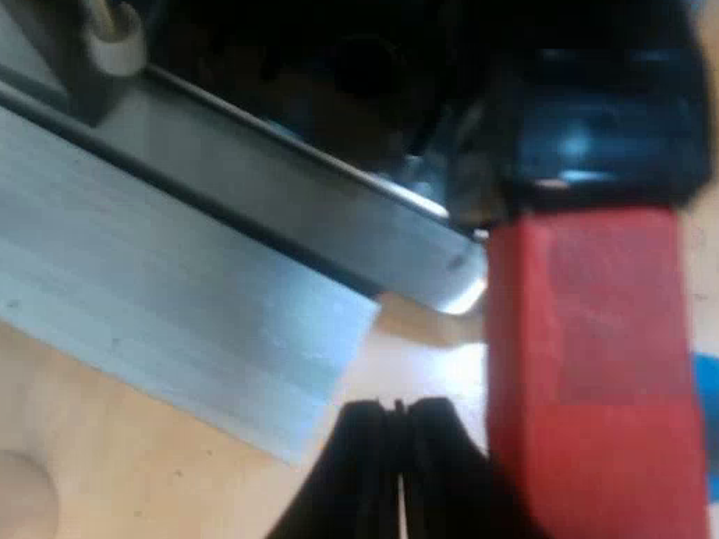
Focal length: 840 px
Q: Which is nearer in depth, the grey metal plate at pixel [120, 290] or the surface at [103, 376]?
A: The grey metal plate at pixel [120, 290]
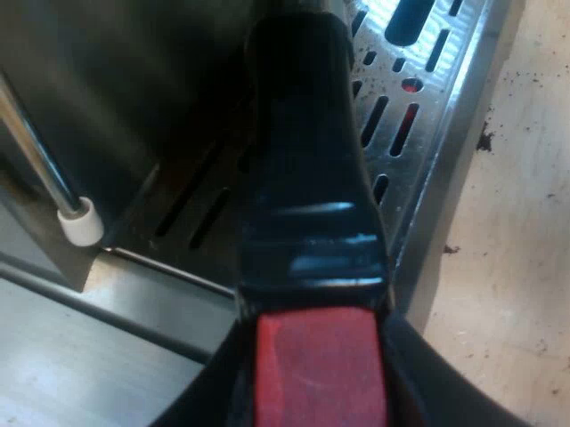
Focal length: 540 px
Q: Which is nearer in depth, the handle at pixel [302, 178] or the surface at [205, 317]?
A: The handle at pixel [302, 178]
